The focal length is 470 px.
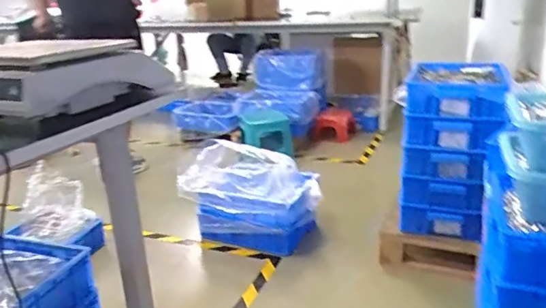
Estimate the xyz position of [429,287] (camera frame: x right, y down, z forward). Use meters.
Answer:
(0.508, 0.433, 1.523)

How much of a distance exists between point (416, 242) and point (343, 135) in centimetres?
119.7

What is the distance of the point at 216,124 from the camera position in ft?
9.49

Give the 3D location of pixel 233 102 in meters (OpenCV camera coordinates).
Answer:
(-0.236, -0.304, 2.773)

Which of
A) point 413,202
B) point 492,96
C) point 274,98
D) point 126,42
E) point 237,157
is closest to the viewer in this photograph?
point 126,42

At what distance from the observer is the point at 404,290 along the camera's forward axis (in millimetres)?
1546

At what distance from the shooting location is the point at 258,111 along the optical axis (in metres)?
2.68

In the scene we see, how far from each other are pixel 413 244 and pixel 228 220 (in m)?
0.66

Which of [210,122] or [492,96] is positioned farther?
[210,122]

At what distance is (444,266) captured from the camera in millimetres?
1553

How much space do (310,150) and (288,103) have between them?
0.980ft

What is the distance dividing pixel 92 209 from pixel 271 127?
3.605 ft

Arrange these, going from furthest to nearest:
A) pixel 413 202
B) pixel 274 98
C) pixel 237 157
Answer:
pixel 274 98, pixel 237 157, pixel 413 202

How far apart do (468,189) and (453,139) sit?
0.17m

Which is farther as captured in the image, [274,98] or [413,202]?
[274,98]

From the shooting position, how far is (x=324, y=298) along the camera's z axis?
1510mm

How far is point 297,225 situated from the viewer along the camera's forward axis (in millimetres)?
1742

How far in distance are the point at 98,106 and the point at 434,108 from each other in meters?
1.05

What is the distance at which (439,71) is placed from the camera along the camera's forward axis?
160.8 centimetres

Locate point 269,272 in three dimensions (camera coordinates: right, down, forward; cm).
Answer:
(-1.1, 41.2, 162.6)

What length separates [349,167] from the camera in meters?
2.48

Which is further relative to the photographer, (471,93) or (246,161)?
(246,161)

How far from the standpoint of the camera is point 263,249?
171.9 cm
